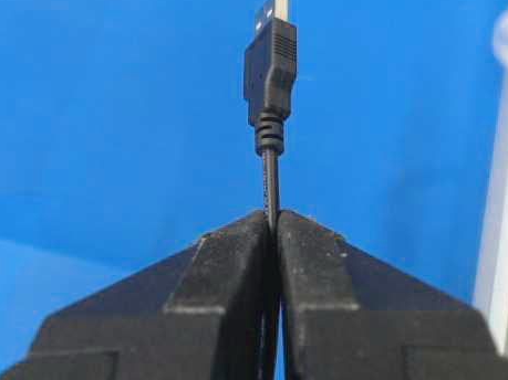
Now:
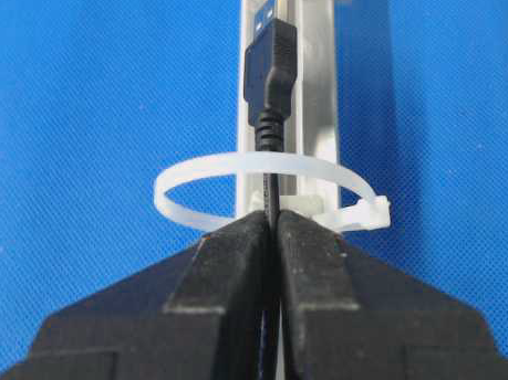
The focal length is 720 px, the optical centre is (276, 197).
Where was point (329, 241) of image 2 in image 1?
on the gripper
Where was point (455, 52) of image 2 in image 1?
out of view
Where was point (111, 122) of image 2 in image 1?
out of view
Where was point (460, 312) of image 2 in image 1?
on the gripper
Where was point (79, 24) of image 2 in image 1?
out of view
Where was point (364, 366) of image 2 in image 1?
on the gripper
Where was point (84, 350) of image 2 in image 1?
on the gripper
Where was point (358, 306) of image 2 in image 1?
on the gripper
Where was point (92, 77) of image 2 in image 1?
out of view
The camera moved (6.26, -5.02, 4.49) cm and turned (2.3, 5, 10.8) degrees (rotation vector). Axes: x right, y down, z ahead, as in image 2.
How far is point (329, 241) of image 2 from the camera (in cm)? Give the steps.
In image 1: it moves with the camera, so can't triangulate
Estimated depth: about 12.4 cm
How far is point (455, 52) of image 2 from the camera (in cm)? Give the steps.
In image 1: out of view, so can't triangulate
Estimated depth: about 25.6 cm
